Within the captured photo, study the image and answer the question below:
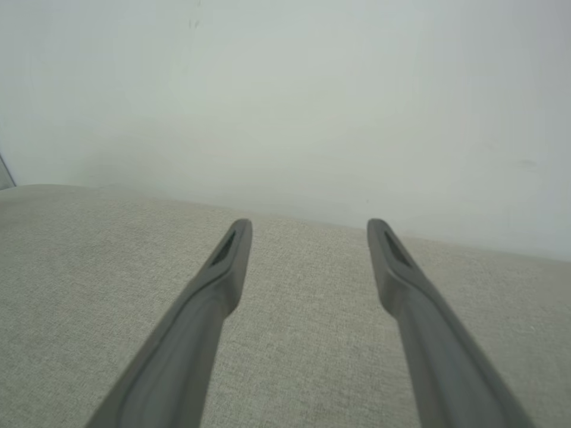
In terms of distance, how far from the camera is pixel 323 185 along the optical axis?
54.3cm

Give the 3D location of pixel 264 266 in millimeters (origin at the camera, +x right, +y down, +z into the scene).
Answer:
(-22, 55, 315)

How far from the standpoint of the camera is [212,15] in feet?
1.522

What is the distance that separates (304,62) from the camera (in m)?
0.451

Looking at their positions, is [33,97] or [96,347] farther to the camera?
[33,97]

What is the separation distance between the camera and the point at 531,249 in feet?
1.531

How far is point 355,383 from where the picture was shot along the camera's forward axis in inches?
7.96

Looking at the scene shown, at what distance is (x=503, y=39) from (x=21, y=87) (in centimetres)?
95.6

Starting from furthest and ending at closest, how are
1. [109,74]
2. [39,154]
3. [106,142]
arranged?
[39,154] → [106,142] → [109,74]

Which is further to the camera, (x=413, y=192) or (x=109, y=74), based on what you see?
(x=109, y=74)

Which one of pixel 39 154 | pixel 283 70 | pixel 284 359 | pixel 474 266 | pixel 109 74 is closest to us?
pixel 284 359

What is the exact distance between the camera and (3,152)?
0.823 m

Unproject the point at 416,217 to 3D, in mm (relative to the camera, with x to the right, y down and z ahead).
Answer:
(237, 6, 511)

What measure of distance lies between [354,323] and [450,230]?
354 millimetres

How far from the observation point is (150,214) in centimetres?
43.2

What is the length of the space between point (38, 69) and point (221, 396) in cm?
78.7

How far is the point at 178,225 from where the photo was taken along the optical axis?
39.8cm

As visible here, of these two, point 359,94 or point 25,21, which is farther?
point 25,21

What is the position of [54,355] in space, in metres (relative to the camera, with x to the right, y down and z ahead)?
(-0.179, 0.110, 0.232)

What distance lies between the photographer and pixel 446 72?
394mm

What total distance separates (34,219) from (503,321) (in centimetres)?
58.7

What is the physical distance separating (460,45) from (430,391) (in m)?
0.464

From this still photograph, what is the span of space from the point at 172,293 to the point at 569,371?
0.338 m
